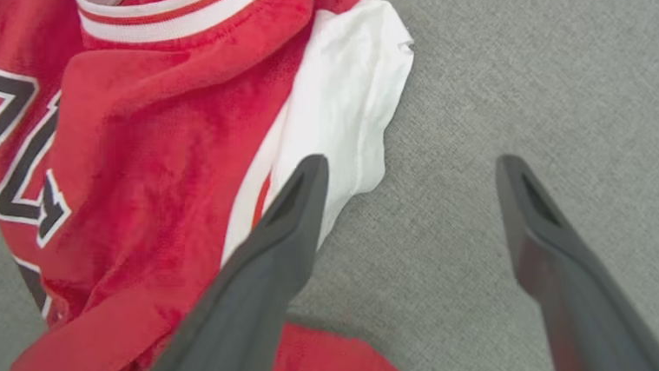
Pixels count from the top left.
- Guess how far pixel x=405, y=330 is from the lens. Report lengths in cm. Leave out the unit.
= 22.9
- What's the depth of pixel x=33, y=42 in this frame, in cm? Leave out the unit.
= 18.7
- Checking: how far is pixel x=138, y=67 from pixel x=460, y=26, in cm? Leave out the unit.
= 15.4
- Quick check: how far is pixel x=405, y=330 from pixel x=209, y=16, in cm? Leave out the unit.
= 18.0
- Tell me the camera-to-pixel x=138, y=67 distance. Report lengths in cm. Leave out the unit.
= 18.3
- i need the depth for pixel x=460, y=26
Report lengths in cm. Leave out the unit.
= 21.2
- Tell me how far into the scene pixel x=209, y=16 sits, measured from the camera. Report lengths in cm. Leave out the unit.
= 18.4
